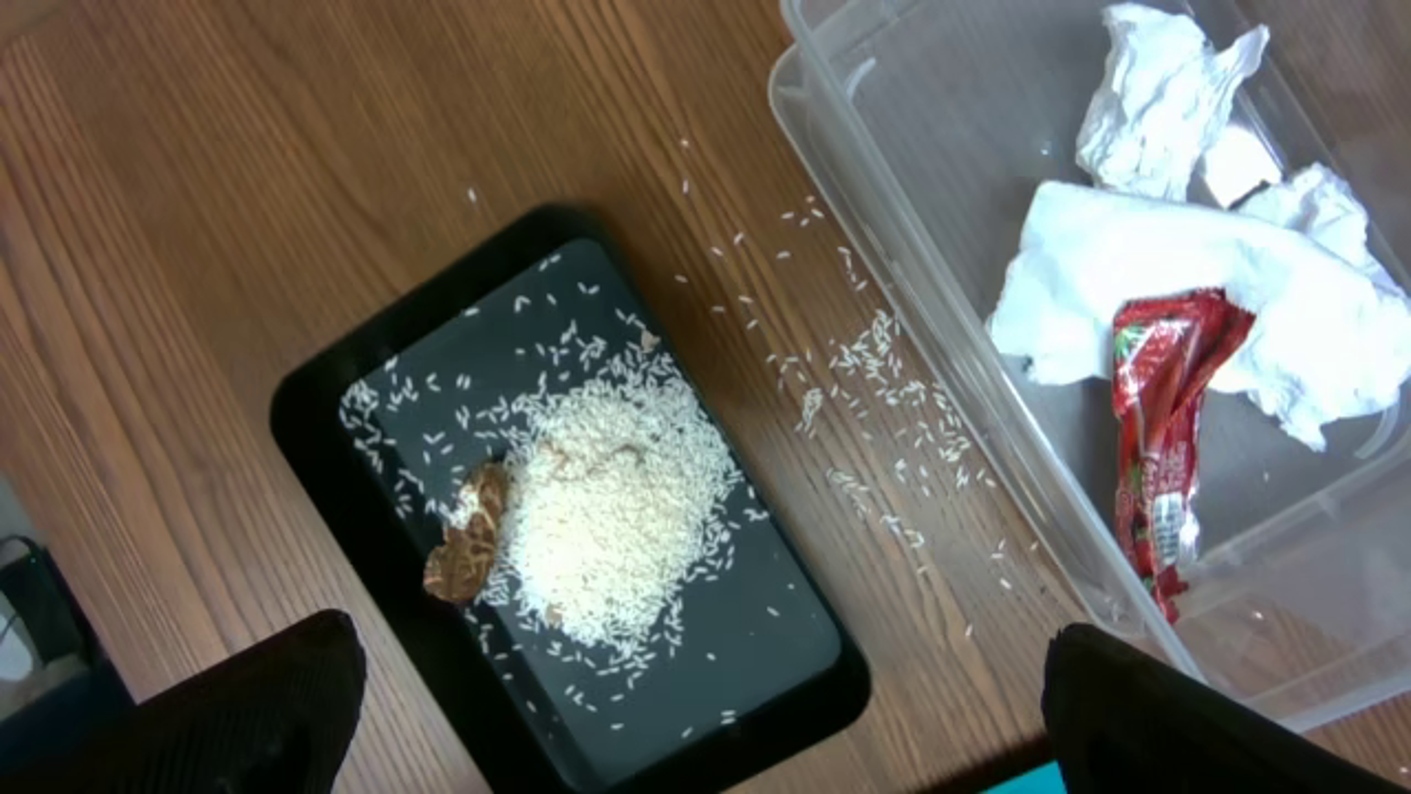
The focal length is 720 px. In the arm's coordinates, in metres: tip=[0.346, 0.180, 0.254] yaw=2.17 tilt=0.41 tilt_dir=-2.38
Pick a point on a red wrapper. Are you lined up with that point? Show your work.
Red wrapper: pixel (1178, 334)
Spot straight below the gripper: (742, 439)
Error right in the picture ≈ 0.183 m
Error up in the picture ≈ 0.052 m
Picture right, in the arm's axes = (cos(yaw), sin(yaw)) = (cos(2.17), sin(2.17)) = (-0.564, 0.826)
Picture up, in the arm's axes = (-sin(yaw), cos(yaw)) = (-0.826, -0.564)
Move = error right × picture right + error up × picture up = 0.183 × (-0.564, 0.826) + 0.052 × (-0.826, -0.564) = (-0.146, 0.122) m
Target = tip + move = (0.346, 0.180) + (-0.146, 0.122) = (0.200, 0.302) m
Distance to move = √((-0.146)² + 0.122²) = 0.190 m
Lined up (within 0.02 m)? 0.190 ≥ 0.02, so no
